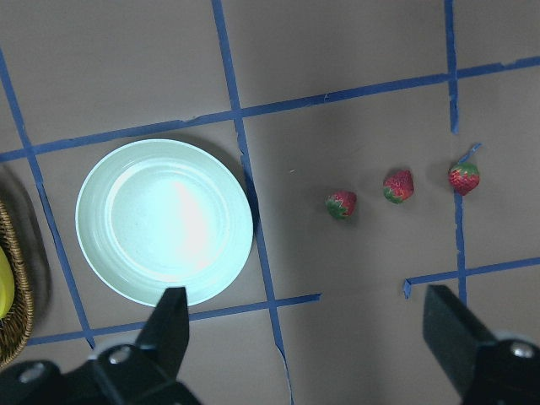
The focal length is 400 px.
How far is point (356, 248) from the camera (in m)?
0.478
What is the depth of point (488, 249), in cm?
48.2
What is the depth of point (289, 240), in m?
0.473
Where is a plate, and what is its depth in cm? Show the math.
Pixel: (164, 221)
Edge pixels: (75, 224), (252, 220)
Span in pixels = √((252 − 75)² + (224 − 220)²) = 177 px
True span ≈ 19.7 cm
Depth = focal length × true span ÷ span in pixels = 400 × 19.7 ÷ 177 = 44.5 cm
